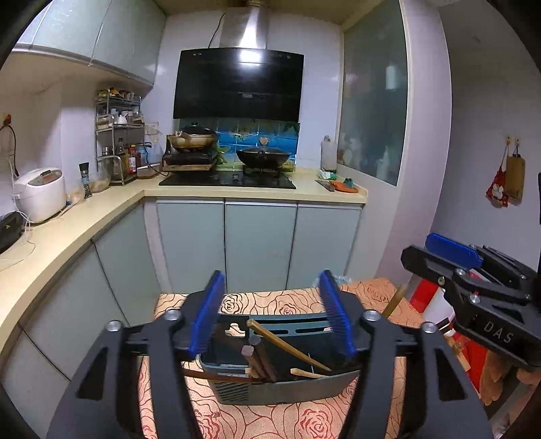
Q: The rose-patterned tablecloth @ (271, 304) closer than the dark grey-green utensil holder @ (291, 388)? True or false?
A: False.
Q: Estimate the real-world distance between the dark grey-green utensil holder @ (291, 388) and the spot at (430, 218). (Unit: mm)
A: About 1059 mm.
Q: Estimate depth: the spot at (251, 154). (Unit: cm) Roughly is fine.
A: About 106 cm.
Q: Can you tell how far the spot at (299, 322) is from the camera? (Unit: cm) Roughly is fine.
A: About 24 cm.
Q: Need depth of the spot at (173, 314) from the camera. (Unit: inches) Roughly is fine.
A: About 3 in.
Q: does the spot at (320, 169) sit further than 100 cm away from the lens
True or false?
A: True.
